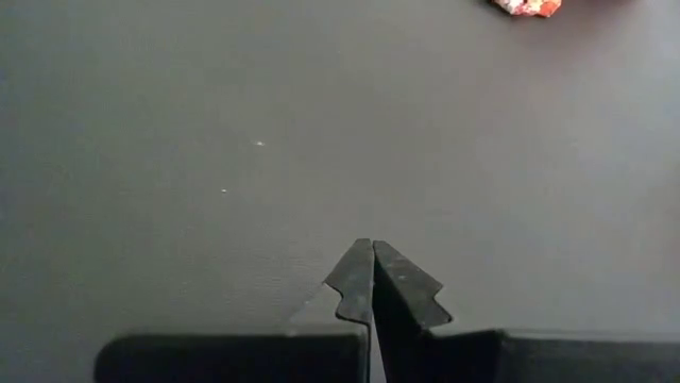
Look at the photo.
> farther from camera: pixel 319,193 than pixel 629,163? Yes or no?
No
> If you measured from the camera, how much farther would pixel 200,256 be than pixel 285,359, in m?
0.104 m
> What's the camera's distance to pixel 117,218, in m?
0.136 m
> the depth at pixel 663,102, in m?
0.276 m
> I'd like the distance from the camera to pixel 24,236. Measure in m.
0.125 m
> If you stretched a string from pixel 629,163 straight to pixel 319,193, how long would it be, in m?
0.220 m
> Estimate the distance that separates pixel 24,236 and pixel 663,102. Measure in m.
0.416 m
